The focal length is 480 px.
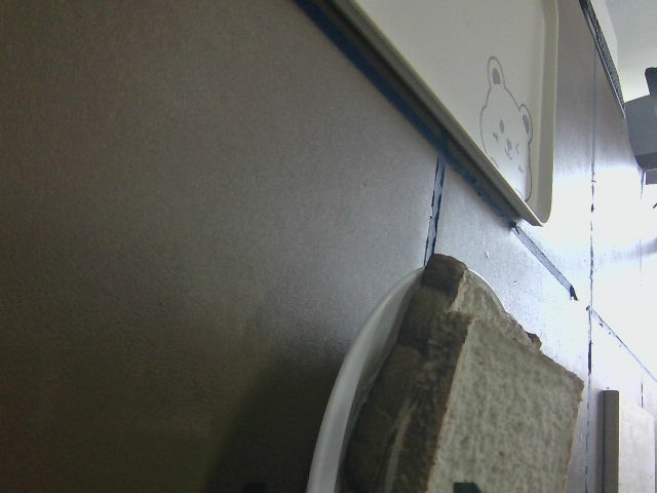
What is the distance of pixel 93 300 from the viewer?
0.130m

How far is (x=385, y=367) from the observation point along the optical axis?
18.3 centimetres

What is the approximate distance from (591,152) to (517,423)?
21.20 inches

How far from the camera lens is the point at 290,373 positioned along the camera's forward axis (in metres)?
0.184

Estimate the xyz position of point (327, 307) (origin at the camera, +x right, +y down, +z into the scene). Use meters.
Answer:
(0.000, 0.025, 0.203)

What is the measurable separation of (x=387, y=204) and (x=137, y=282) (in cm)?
13.8

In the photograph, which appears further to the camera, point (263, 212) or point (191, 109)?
point (263, 212)

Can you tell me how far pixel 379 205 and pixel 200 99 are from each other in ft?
0.350

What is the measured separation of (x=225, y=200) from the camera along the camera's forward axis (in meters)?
0.166

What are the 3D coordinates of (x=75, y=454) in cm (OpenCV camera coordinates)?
(-6.6, 5.4, 12.4)

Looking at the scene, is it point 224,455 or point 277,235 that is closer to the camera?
point 224,455

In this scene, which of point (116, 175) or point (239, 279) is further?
point (239, 279)

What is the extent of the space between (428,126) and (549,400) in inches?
6.36

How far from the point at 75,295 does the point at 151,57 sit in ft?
0.248

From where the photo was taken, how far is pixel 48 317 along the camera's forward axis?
4.78 inches

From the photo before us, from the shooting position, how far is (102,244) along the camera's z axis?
0.133m

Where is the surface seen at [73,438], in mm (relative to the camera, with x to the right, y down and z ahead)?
(-67, 49, 124)

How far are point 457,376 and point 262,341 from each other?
6.9 cm

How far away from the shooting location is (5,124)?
117mm

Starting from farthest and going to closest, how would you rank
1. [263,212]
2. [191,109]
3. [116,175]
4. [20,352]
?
[263,212], [191,109], [116,175], [20,352]

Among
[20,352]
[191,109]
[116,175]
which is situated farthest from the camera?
[191,109]

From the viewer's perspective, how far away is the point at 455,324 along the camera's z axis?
0.545 feet

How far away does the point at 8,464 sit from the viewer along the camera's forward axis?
113 millimetres
